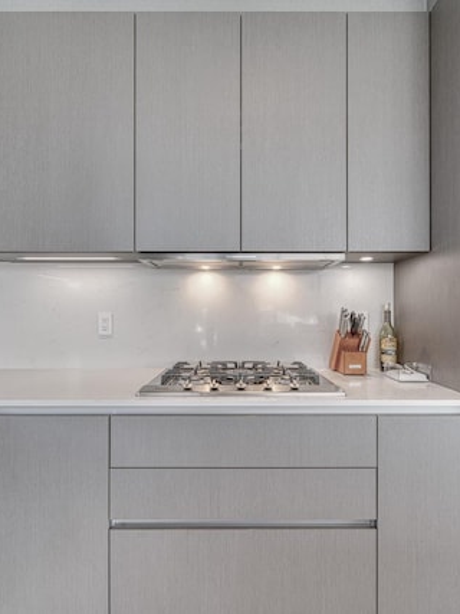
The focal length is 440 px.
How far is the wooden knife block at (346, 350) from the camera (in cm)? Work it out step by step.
Endpoints: (349, 333), (349, 375)
Physical size ≈ 18.1 cm
Apparent size = 375 − 333 = 42 px
Distance = focal length × physical size ÷ apparent size = 440 × 18.1 ÷ 42 = 189.6 cm
